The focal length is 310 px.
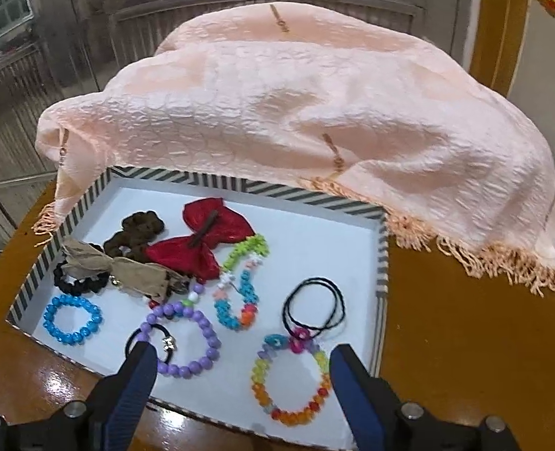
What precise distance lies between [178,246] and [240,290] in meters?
0.07

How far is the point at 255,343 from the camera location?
239mm

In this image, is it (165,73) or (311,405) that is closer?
(311,405)

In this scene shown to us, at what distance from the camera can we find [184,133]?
0.35 m

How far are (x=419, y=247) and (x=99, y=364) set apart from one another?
340mm

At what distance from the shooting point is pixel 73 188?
1.078 ft

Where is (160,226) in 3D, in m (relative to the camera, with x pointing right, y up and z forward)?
(-0.121, 0.000, 0.306)

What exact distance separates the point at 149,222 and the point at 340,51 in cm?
34.5

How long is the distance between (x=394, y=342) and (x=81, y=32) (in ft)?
2.61

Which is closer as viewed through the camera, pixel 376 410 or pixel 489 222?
pixel 376 410

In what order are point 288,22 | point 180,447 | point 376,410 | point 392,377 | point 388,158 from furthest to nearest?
point 288,22
point 388,158
point 392,377
point 180,447
point 376,410

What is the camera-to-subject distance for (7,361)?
0.20 meters

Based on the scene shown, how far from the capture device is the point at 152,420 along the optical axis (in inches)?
7.52

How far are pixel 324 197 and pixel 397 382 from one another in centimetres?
18.8

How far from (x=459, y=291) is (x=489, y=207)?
10.0 centimetres

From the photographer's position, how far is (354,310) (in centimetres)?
26.1

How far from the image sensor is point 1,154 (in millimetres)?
723

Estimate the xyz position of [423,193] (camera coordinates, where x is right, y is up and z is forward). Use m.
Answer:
(0.172, 0.042, 0.334)

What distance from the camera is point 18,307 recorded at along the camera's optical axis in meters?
0.22

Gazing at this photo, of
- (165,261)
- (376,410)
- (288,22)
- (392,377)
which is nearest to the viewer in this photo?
(376,410)

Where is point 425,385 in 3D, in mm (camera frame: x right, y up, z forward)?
(132, -130, 216)

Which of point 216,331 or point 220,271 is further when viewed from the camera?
point 220,271

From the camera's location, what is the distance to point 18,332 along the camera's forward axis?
0.23 m
